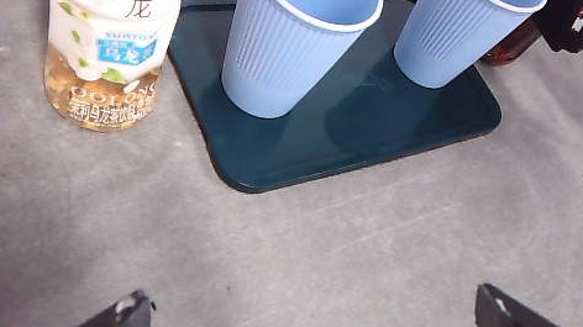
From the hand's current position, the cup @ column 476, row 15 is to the right.
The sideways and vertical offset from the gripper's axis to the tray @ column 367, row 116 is 4.0 centimeters right and 4.2 centimeters down.
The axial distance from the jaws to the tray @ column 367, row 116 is 31.5 centimeters.
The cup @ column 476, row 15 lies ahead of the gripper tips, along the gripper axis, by 30.3 centimeters.
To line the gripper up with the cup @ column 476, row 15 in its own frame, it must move 3.5 centimeters up.
